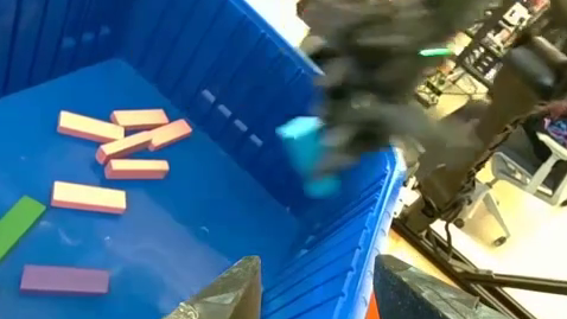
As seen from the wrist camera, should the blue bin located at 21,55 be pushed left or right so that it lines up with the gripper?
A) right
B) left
A
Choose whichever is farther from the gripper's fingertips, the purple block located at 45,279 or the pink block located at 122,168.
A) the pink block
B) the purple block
A
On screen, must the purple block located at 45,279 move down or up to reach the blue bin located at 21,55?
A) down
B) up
B
